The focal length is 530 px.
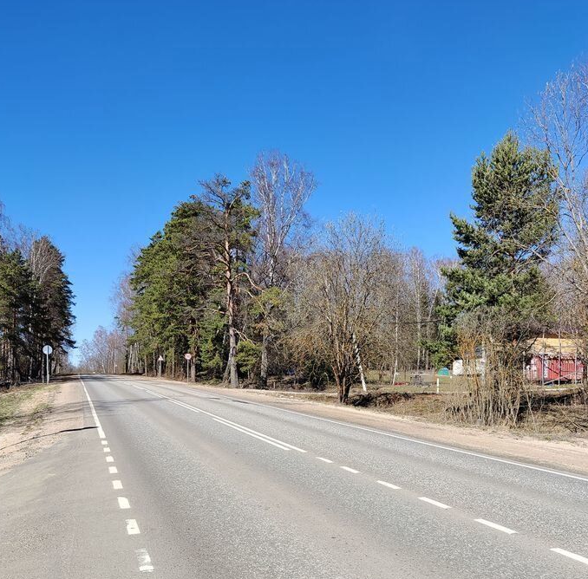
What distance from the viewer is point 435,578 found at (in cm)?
439

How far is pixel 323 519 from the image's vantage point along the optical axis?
608 cm

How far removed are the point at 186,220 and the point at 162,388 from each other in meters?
16.0

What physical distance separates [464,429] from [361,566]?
12.8 metres

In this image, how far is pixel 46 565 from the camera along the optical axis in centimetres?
481

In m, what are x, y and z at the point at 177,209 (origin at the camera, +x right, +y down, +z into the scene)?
(-11.19, -7.70, 50.28)

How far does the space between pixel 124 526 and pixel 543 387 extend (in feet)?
82.9

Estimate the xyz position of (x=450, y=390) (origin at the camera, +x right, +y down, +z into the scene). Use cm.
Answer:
(573, 370, 1931)

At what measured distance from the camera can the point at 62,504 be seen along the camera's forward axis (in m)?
7.01

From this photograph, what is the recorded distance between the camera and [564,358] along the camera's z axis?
89.0 feet

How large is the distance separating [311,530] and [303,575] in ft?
3.97

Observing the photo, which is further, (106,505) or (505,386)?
(505,386)

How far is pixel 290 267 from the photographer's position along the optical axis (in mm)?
35896

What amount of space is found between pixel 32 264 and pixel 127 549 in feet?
180

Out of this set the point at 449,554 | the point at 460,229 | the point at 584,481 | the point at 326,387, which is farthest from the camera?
the point at 326,387

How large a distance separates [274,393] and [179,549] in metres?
28.5

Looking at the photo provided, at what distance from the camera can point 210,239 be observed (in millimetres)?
39497

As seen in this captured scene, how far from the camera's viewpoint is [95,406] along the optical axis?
2266 centimetres

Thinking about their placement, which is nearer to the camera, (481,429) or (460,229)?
(481,429)

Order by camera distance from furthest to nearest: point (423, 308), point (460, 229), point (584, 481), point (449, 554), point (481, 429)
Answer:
point (423, 308) → point (460, 229) → point (481, 429) → point (584, 481) → point (449, 554)

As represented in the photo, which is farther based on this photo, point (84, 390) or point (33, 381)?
point (33, 381)

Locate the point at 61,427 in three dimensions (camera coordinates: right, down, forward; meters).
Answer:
(-7.09, 4.21, 15.98)

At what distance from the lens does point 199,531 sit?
5718 mm
